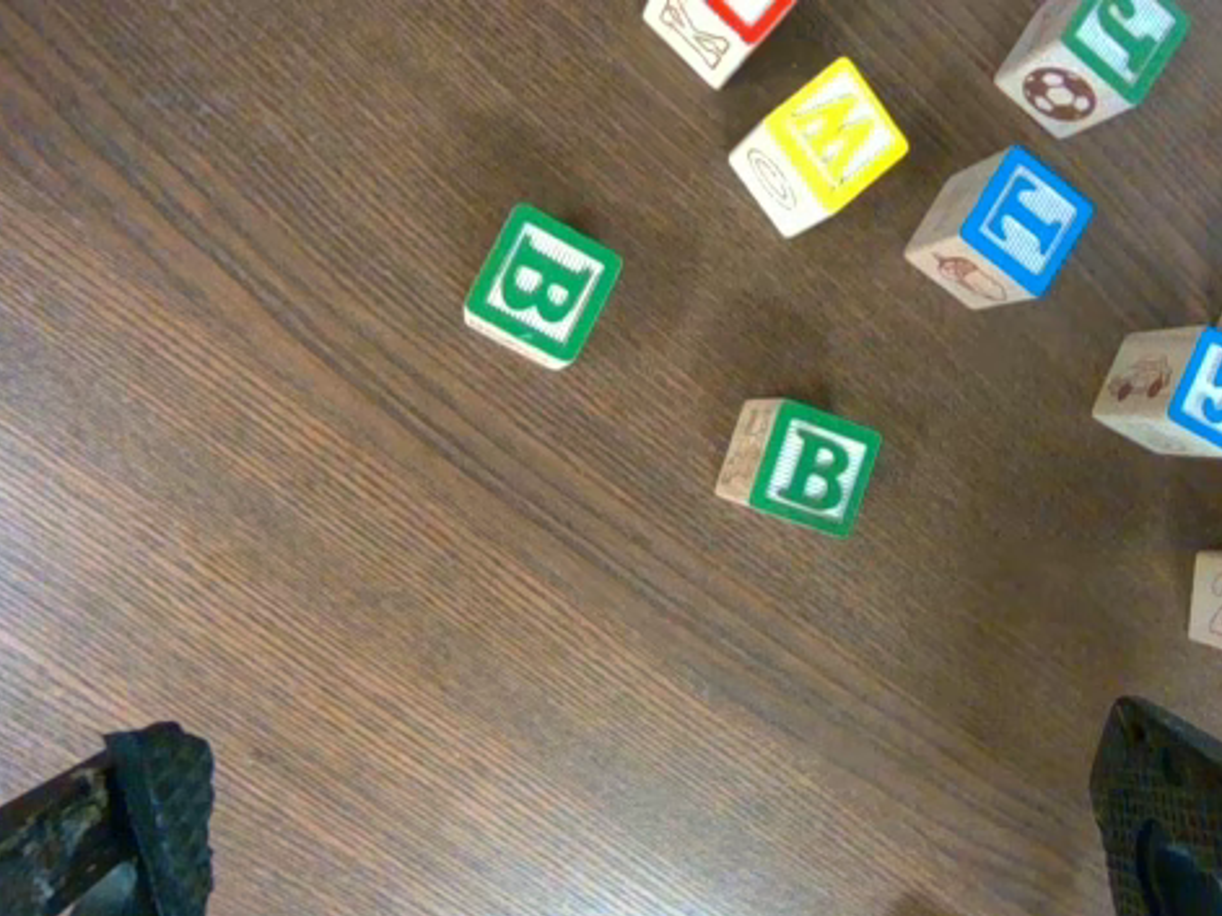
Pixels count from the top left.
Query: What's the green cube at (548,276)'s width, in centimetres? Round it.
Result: 3
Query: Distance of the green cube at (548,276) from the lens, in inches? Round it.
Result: 8
